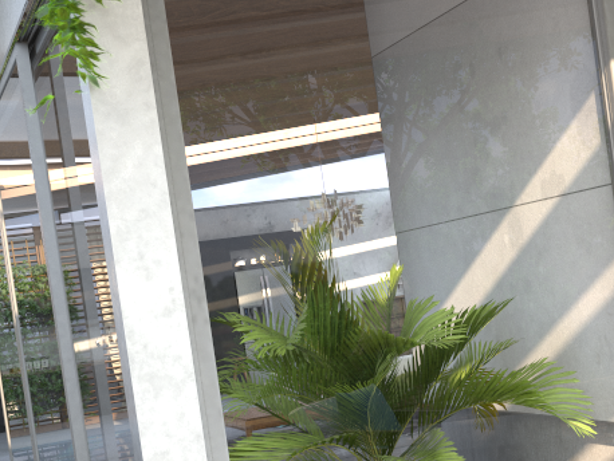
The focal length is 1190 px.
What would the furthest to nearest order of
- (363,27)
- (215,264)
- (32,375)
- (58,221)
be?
1. (32,375)
2. (58,221)
3. (363,27)
4. (215,264)

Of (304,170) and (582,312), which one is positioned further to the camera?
(582,312)

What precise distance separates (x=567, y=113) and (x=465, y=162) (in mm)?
470

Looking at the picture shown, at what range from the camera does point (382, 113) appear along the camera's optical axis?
420 cm

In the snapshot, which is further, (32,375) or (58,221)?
(32,375)

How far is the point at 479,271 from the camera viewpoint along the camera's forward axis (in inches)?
168

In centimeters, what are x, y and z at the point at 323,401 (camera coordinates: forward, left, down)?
(403, -6, 58)

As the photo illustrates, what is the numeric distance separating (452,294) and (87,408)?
1981 millimetres

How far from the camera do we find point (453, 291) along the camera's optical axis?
13.9 ft

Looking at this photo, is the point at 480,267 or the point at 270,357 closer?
the point at 270,357

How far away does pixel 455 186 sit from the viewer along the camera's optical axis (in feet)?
14.0

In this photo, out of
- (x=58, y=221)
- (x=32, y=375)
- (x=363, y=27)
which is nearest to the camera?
(x=363, y=27)

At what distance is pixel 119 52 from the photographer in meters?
3.85

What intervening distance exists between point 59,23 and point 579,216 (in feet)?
6.79

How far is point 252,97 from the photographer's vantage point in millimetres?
4045

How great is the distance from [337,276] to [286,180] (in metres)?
0.37

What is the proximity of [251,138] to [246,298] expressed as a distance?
54 centimetres

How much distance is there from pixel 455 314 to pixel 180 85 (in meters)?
1.25

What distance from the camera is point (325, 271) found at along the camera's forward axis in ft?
13.4

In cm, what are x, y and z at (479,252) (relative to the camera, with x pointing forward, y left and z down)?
(427, -62, 8)

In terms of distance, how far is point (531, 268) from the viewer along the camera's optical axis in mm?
4339

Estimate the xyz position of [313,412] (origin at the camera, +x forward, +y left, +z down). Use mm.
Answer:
(4012, -21, 618)

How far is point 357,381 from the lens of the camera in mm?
4072
